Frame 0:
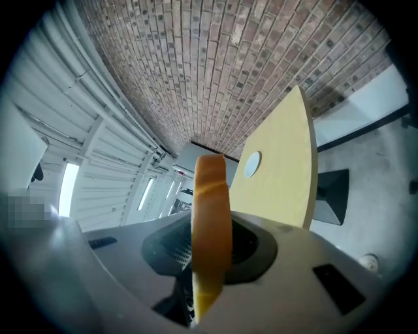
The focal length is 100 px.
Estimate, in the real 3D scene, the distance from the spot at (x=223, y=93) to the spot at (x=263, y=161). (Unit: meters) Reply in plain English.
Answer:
The spot at (x=263, y=161) lies at a distance from the spot at (x=223, y=93) of about 0.67 m.
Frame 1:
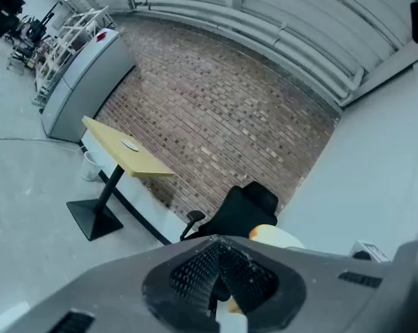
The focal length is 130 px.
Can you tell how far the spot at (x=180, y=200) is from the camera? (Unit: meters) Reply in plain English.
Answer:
The spot at (x=180, y=200) has a depth from the camera of 1.44 m.
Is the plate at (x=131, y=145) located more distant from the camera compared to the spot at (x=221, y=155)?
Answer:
No
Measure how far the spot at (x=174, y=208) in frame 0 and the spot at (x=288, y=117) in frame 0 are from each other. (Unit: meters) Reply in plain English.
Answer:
Measured point to point, the spot at (x=174, y=208) in frame 0 and the spot at (x=288, y=117) in frame 0 are 4.69 m apart.
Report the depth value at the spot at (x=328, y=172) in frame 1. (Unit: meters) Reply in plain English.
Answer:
From the lens, the spot at (x=328, y=172) in frame 1 is about 0.93 m away.
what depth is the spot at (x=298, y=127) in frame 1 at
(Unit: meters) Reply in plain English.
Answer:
From the lens, the spot at (x=298, y=127) in frame 1 is about 1.32 m away.
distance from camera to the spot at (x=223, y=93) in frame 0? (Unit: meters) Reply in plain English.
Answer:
The z-distance from the camera to the spot at (x=223, y=93) in frame 0 is 0.72 m.
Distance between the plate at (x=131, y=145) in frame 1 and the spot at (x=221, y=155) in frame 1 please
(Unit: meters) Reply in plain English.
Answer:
The distance of the plate at (x=131, y=145) in frame 1 from the spot at (x=221, y=155) in frame 1 is about 0.86 m.
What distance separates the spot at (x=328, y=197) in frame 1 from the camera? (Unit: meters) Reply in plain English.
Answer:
The spot at (x=328, y=197) in frame 1 has a depth from the camera of 0.76 m.
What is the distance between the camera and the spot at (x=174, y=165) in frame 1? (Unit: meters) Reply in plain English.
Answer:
The depth at the spot at (x=174, y=165) in frame 1 is 1.47 m.
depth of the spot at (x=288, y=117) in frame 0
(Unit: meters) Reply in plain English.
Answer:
By my estimate, the spot at (x=288, y=117) in frame 0 is 0.33 m from the camera.
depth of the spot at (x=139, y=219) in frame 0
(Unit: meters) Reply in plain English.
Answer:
The spot at (x=139, y=219) in frame 0 appears at a camera distance of 3.71 m.
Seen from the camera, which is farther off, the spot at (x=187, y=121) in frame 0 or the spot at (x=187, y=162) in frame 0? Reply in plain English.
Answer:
Comparing the spot at (x=187, y=162) in frame 0 and the spot at (x=187, y=121) in frame 0, the more distant object is the spot at (x=187, y=162) in frame 0.
